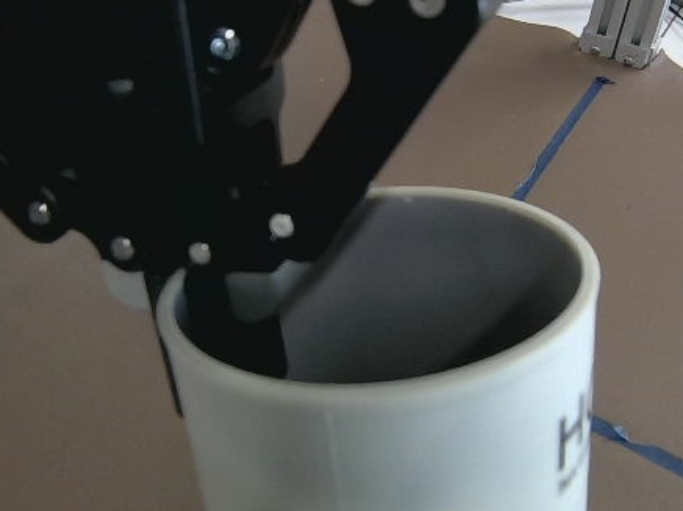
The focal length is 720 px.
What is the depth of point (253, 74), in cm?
13.5
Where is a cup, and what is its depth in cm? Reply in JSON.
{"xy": [424, 427], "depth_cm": 12.9}
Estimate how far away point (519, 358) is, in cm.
13.2
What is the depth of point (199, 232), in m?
0.151
